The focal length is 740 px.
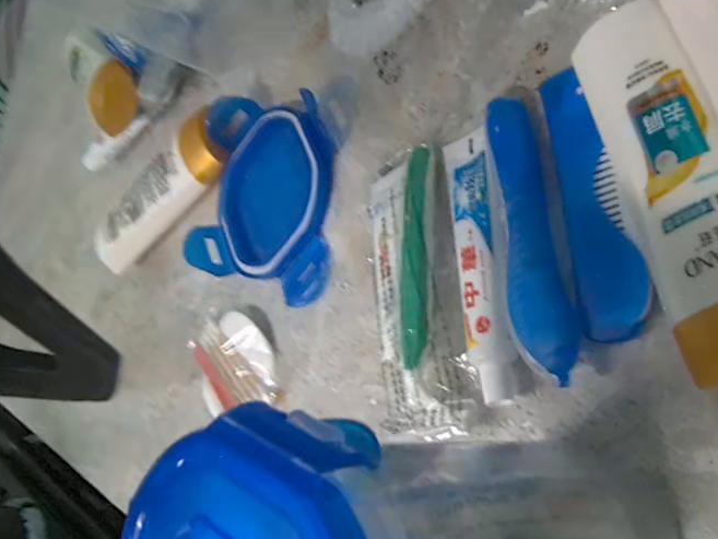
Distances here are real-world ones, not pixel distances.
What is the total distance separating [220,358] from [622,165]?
0.245m

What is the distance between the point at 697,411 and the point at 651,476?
0.026 metres

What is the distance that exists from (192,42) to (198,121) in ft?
0.136

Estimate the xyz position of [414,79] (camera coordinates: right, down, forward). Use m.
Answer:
(0.028, -0.083, 0.339)

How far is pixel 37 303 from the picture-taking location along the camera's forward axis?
0.208 metres

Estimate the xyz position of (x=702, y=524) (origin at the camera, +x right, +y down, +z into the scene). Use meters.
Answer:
(0.109, 0.075, 0.223)

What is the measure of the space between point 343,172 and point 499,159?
0.336 feet

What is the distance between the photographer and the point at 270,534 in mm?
145

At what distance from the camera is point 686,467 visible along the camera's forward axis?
22.9 centimetres

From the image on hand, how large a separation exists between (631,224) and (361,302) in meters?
0.136

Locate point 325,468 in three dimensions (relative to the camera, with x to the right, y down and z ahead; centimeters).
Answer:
(-0.5, 3.6, 14.7)

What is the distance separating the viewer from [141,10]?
0.388 metres

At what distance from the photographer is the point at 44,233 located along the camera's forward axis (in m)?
0.598

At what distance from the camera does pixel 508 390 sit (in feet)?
0.907

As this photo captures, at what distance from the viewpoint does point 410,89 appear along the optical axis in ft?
1.119

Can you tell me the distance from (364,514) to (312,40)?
0.301 metres

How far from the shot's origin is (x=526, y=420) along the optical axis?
27.2 cm

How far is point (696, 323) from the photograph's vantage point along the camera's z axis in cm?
21.1
